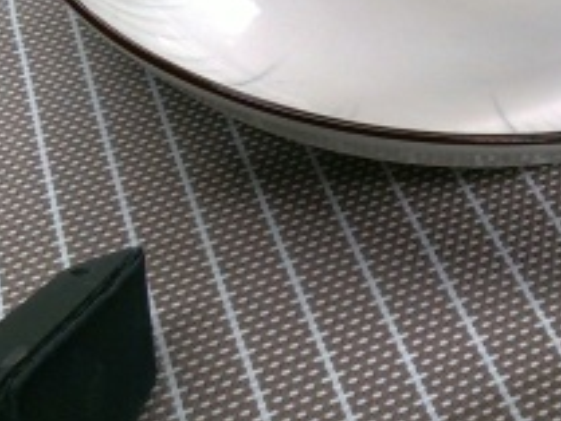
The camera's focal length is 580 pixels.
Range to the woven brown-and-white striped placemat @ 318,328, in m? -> It's 0.101m away.
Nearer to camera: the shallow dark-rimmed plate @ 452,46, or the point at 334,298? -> I'd say the point at 334,298.
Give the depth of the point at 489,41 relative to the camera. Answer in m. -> 0.123m, roughly.
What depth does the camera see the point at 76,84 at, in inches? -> It's about 5.3in away.
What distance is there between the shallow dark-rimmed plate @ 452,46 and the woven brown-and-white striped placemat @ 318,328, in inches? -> About 2.6in, straight-line.
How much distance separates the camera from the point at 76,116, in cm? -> Its depth is about 13.1cm.
